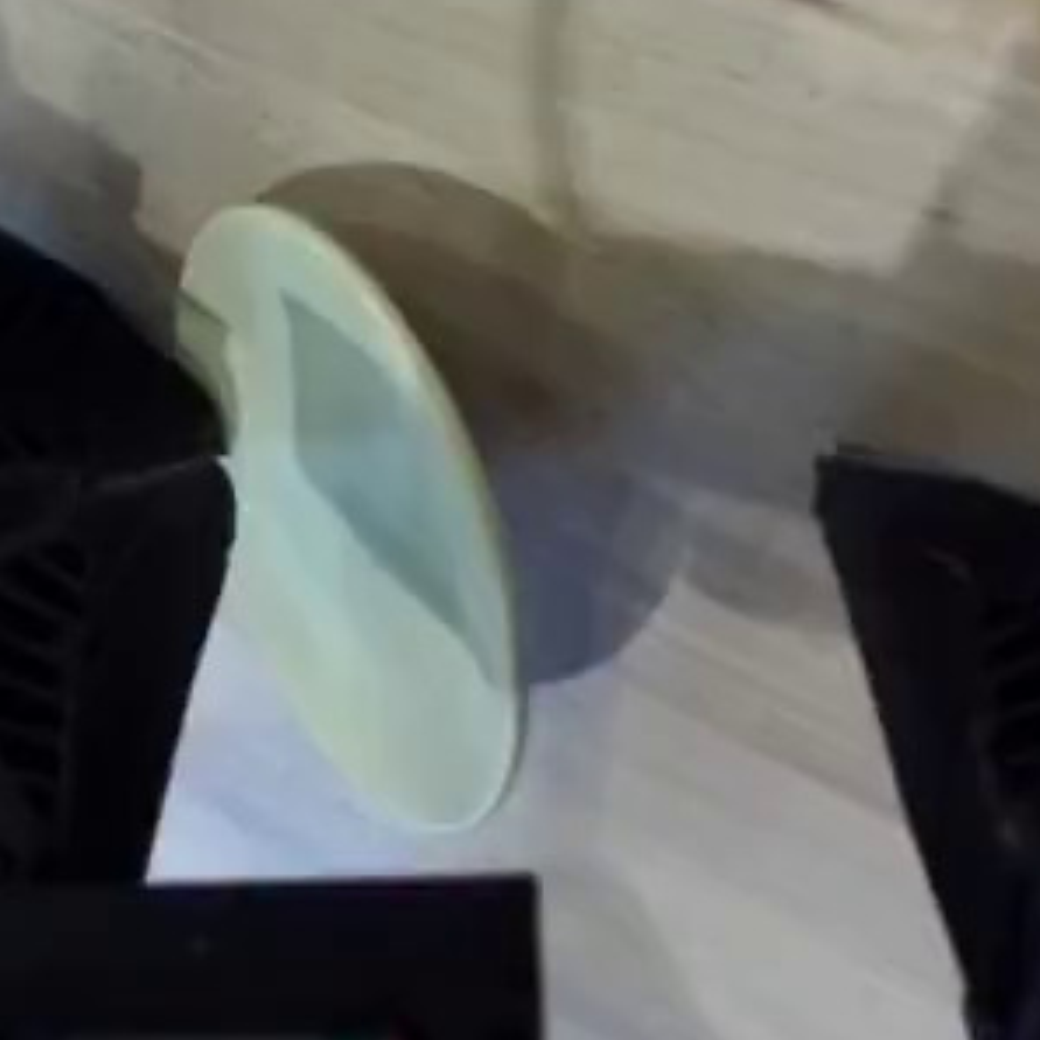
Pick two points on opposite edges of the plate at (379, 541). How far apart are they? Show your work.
True size ≈ 11.2 cm
Opposite edges: (289, 211), (431, 833)
Size in the image = √((431 − 289)² + (833 − 211)²) = 638 px
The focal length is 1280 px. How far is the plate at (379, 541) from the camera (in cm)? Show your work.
Distance from the camera = focal length × true size / size in the image = 1280 × 11.2 / 638 = 22.5 cm
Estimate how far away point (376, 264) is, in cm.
23.1
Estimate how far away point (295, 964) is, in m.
0.096
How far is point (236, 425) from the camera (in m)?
0.255
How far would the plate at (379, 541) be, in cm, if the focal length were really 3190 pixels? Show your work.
Distance from the camera = focal length × true size / size in the image = 3190 × 11.2 / 638 = 56.0 cm
